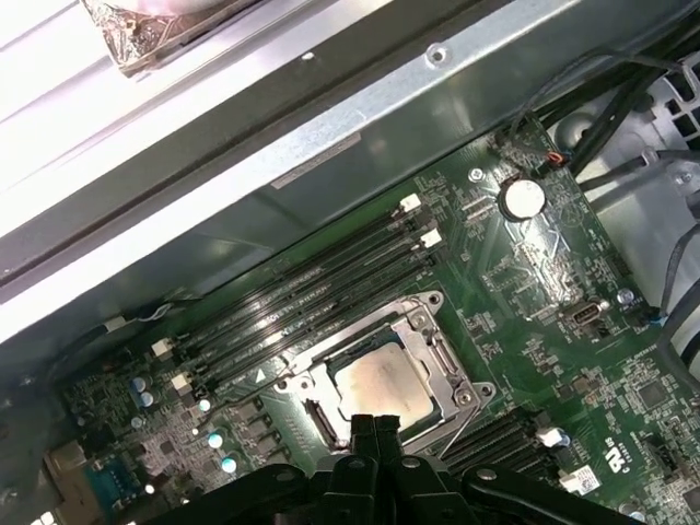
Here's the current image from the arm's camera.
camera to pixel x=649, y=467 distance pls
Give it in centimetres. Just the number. 22.4
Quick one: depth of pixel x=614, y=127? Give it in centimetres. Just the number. 23.2
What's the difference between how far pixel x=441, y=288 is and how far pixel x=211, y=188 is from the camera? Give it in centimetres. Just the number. 14.4
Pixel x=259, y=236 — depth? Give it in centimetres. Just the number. 18.2
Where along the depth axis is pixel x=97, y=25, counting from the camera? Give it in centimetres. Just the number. 25.8
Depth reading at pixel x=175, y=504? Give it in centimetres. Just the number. 23.8
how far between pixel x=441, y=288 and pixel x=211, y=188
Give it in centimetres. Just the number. 16.6
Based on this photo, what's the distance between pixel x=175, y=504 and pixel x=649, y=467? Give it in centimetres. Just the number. 25.4
